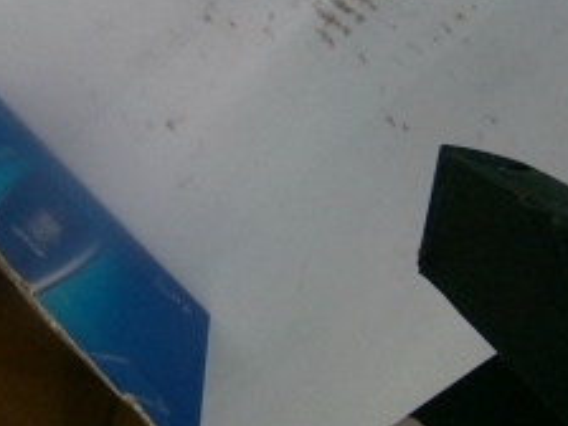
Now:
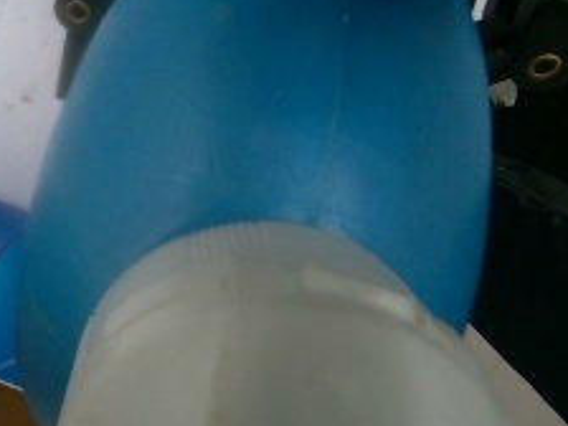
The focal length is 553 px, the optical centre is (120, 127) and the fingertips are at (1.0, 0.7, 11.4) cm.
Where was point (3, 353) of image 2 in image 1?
[105, 347]
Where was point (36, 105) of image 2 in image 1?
[177, 135]
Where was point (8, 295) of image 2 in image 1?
[109, 296]
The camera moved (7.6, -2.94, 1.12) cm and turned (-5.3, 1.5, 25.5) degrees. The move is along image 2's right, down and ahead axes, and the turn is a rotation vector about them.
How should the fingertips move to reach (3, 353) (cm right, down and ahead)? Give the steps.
Match in image 1: (105, 347)
Lens distortion: small
Without the rotation = (105, 347) rotated by (5.3, -1.5, -25.5) degrees = (174, 280)
Parallax in x = 174 − 3 = 171 px
Pixels from centre = 174 − 120 = 54 px
Depth = (focal length × move right − pixels from centre × move ahead) ÷ parallax = (553 × 7.6 − 54 × 1.12) ÷ 171 = (4202.8 − 60.48) ÷ 171 = 4142.32 ÷ 171 = 24.2 cm
Right of the camera = (x − centre x) × depth ÷ focal length = (3 − 120) × 24.2 ÷ 553 = -5.1 cm
Down from the camera = (y − centre y) × depth ÷ focal length = (353 − 127) × 24.2 ÷ 553 = 9.9 cm
From the fingertips = (right, down, depth) − fingertips = (-5.1, 9.9, 24.2) − (1.0, 0.7, 11.4) = (-6.1, 9.2, 12.8) cm
Between the fingers? no
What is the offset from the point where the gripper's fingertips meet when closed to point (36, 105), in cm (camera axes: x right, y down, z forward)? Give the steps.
Match in image 1: (177, 135)
Lens distortion: small
Without the rotation = (177, 135) rotated by (5.3, -1.5, -25.5) degrees = (150, 63)
Parallax in x = 150 − 36 = 114 px
Pixels from centre = 150 − 120 = 30 px
Depth = (focal length × move right − pixels from centre × move ahead) ÷ parallax = (553 × 7.6 − 30 × 1.12) ÷ 114 = (4202.8 − 33.6) ÷ 114 = 4169.2 ÷ 114 = 36.6 cm
Right of the camera = (x − centre x) × depth ÷ focal length = (36 − 120) × 36.6 ÷ 553 = -5.6 cm
Down from the camera = (y − centre y) × depth ÷ focal length = (105 − 127) × 36.6 ÷ 553 = -1.5 cm
From the fingertips = (right, down, depth) − fingertips = (-5.6, -1.5, 36.6) − (1.0, 0.7, 11.4) = (-6.6, -2.2, 25.2) cm
Between the fingers? no
